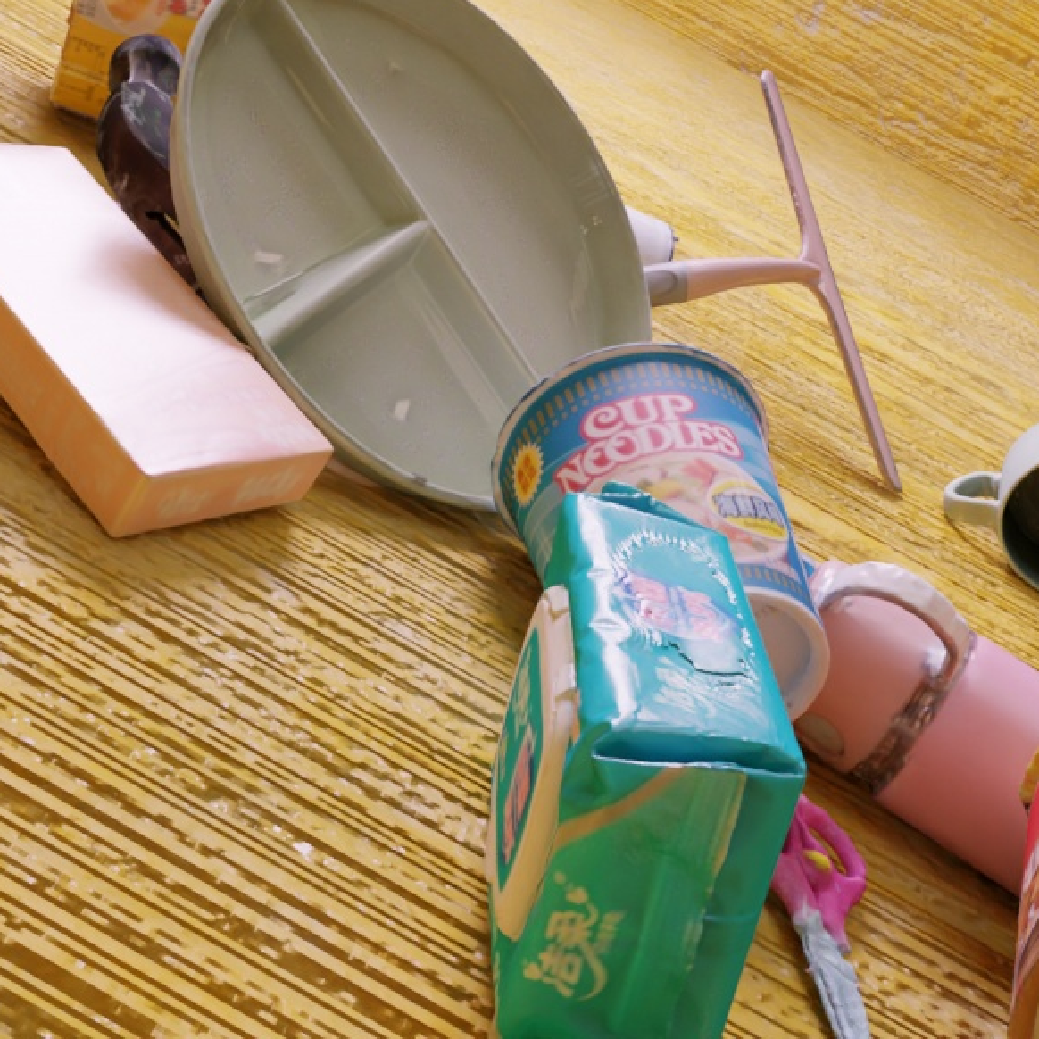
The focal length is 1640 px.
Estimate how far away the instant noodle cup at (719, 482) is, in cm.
52.3
